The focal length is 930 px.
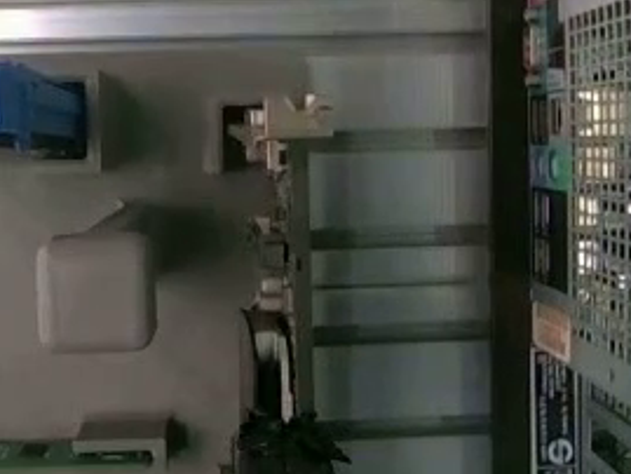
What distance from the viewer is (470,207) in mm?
388

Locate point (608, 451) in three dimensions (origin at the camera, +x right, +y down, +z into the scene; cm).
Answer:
(10.4, 7.6, 34.5)

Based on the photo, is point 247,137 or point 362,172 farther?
point 362,172

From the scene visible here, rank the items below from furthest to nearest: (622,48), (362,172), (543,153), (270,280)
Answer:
(362,172)
(543,153)
(270,280)
(622,48)

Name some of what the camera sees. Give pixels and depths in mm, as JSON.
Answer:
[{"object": "narrow dark strip", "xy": [273, 303], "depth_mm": 311}]

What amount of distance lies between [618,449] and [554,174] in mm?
98

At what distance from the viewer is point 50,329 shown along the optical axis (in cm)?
23.1

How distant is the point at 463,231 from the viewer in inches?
15.32

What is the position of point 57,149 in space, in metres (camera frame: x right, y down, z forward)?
(-0.087, -0.030, 0.306)

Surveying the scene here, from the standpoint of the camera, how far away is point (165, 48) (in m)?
0.369

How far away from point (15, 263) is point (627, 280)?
228 millimetres

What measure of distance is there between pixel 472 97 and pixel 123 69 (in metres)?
0.143

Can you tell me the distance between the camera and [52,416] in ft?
1.227

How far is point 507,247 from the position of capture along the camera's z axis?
37.4 cm

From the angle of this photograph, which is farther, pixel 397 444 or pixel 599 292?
pixel 397 444

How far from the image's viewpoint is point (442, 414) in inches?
15.59

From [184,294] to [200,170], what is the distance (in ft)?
0.167

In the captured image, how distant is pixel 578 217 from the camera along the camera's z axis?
32.7 cm
